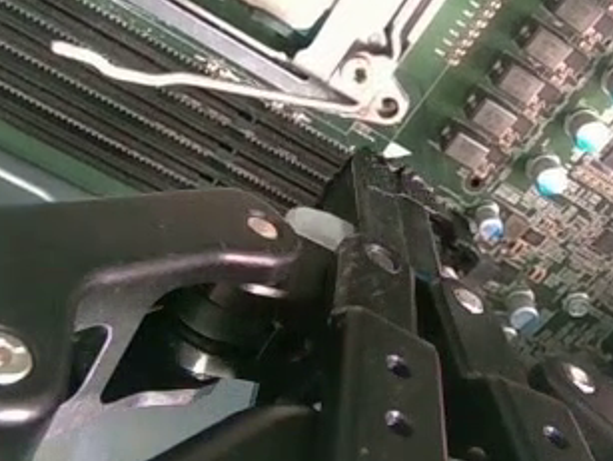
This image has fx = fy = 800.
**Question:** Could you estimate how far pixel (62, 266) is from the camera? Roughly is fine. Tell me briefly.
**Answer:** That's 84 millimeters.

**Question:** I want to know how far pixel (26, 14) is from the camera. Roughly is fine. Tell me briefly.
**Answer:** That's 188 millimeters.

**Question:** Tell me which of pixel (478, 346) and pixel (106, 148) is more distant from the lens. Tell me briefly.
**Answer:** pixel (106, 148)

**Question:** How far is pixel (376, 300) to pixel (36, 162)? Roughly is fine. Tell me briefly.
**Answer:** Roughly 131 millimeters in a straight line.

